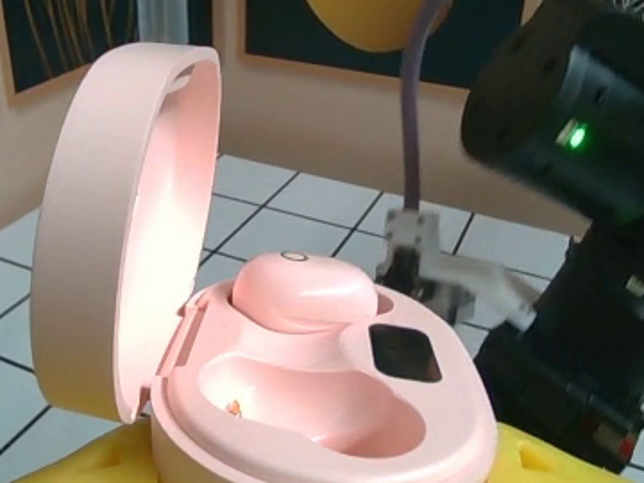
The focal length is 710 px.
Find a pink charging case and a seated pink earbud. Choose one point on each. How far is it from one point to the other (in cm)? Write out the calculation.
Pink charging case: at (322, 421), depth: about 8.1 cm
Seated pink earbud: at (290, 292), depth: about 9.4 cm
Gap across the image: about 1.4 cm
Depth gap = 9.4 - 8.1 = 1.3 cm
Distance = sqrt(gap across the image^2 + depth gap^2) = sqrt(1.4^2 + 1.3^2) = 1.9 cm
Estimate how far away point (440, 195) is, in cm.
81.4
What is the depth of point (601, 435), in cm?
25.9
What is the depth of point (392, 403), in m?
0.078
